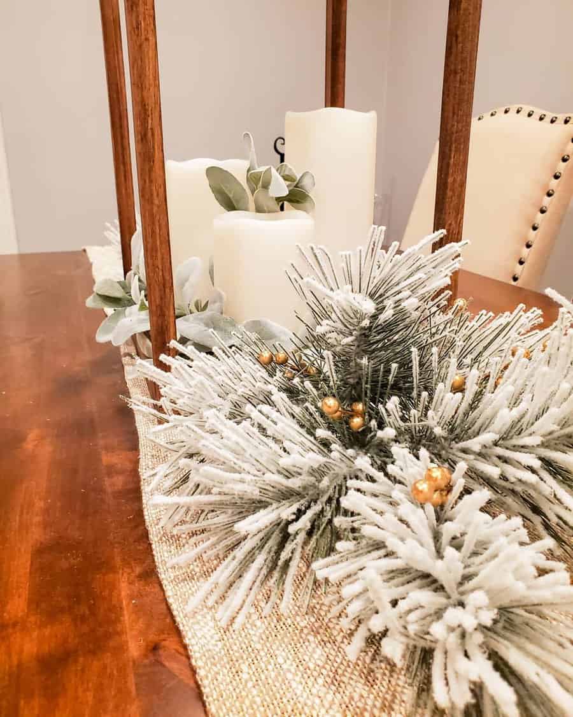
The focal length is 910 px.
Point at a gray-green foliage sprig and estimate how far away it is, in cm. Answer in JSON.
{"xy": [261, 187], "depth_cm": 70.3}
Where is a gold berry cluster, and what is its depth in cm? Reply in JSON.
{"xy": [284, 361], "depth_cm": 58.3}
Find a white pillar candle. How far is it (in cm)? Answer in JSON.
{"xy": [336, 171], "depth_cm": 74.9}
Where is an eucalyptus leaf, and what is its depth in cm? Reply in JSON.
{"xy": [207, 328], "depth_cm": 69.1}
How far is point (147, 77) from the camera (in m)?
0.596
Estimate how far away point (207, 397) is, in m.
0.556
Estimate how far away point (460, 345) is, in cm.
55.8
